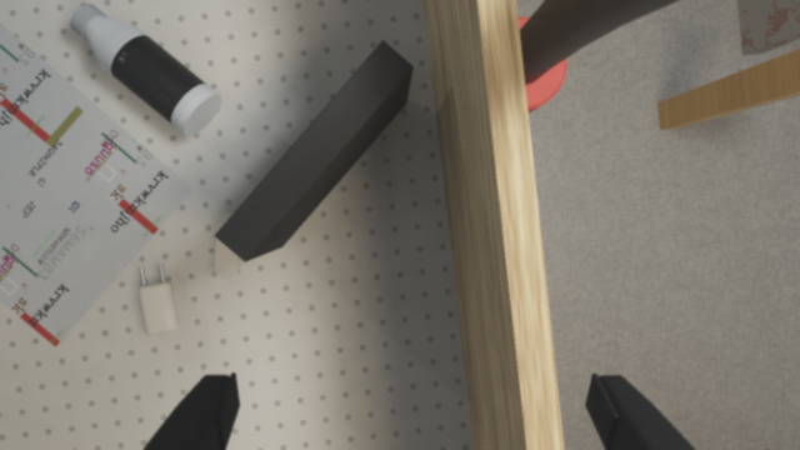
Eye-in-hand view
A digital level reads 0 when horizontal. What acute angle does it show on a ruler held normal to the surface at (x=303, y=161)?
Approx. 90 degrees.
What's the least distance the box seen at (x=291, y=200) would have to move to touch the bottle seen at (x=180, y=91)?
Approx. 105 mm.
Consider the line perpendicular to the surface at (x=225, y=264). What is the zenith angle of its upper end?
Approx. 0 degrees.
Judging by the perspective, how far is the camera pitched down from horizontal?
Approx. 88 degrees.
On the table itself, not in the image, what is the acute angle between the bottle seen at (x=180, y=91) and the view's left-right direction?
Approx. 40 degrees.
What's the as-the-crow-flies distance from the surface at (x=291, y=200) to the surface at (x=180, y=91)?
Approx. 179 mm.
